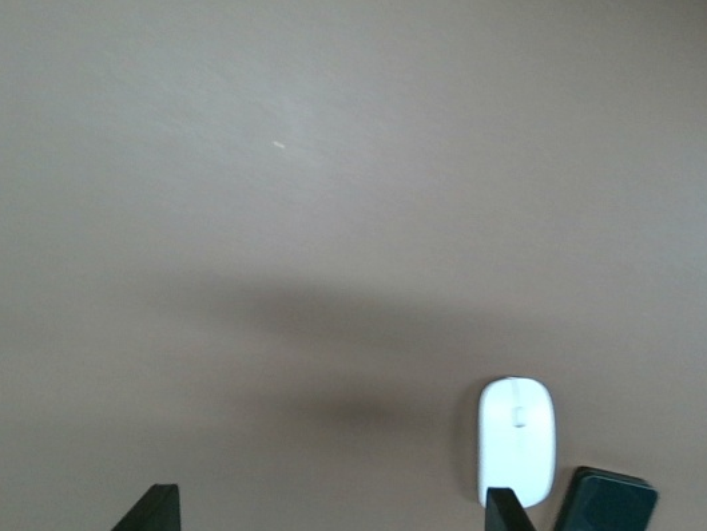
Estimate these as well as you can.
Question: Range to the mouse at <516, 439> (inches)?
Answer: 15.7

Question: Q: lateral offset of the mouse at <516, 439> from the end effector's fingertips. Report lengths in inches. Use signs: + is right.
Answer: 5.0

